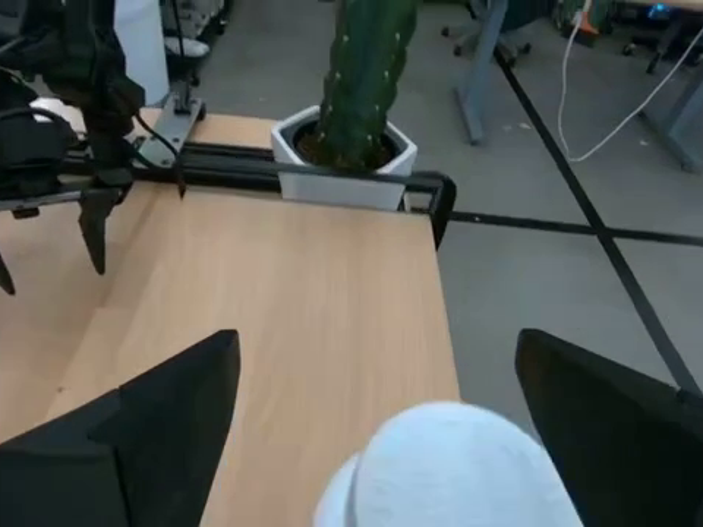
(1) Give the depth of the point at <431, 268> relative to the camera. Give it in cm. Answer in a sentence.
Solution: The estimated depth of the point at <431, 268> from the camera is 34.5 cm.
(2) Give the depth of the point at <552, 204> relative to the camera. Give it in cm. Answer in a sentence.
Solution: The estimated depth of the point at <552, 204> from the camera is 221.5 cm.
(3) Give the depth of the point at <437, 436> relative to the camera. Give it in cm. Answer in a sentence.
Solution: The estimated depth of the point at <437, 436> from the camera is 11.2 cm.
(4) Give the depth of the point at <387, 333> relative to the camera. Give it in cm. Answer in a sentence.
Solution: The estimated depth of the point at <387, 333> from the camera is 29.9 cm.
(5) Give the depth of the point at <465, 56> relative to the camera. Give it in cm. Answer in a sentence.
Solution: The estimated depth of the point at <465, 56> from the camera is 339.9 cm.
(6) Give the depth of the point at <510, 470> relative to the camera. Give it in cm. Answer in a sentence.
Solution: The estimated depth of the point at <510, 470> from the camera is 10.8 cm.
